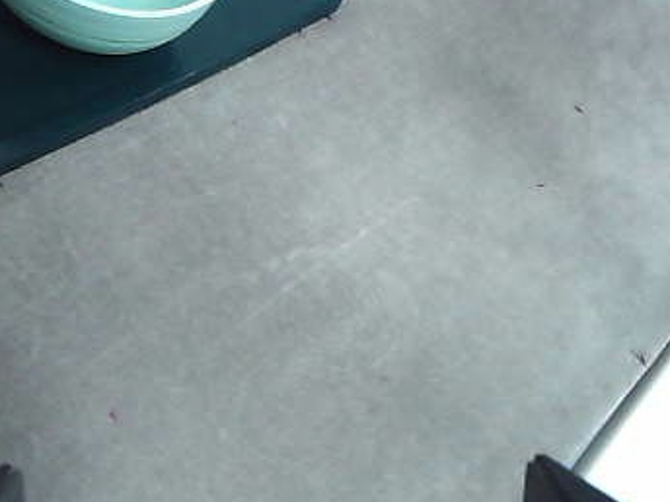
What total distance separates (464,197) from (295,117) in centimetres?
10.0

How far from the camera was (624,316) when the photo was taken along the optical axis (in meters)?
0.485

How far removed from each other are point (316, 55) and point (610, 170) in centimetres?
19.1

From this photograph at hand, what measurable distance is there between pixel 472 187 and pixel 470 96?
0.214ft

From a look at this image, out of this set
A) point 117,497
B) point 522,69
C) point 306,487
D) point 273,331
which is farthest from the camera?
point 522,69

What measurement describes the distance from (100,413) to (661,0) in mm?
508

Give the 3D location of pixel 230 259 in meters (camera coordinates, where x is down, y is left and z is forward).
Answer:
(0.004, 0.047, 0.396)

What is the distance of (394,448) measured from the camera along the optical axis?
1.265ft

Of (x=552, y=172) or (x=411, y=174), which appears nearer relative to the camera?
(x=411, y=174)

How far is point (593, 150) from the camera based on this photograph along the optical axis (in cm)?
54.0

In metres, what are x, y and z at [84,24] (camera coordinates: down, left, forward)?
(-0.095, 0.105, 0.368)

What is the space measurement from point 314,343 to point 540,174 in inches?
7.50

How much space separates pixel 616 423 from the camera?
45.0cm

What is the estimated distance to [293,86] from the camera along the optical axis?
0.462 metres

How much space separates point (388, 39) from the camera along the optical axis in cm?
51.0

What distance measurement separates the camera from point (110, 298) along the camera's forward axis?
361 mm

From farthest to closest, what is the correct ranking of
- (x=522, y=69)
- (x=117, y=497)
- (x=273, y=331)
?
(x=522, y=69) > (x=273, y=331) > (x=117, y=497)

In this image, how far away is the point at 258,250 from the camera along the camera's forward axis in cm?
40.4

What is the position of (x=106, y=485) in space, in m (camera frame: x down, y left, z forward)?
(0.088, 0.086, 0.325)

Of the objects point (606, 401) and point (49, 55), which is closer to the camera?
point (49, 55)

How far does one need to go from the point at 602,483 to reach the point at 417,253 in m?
0.140

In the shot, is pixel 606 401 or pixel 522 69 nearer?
pixel 606 401

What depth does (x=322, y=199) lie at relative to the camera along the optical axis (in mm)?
434
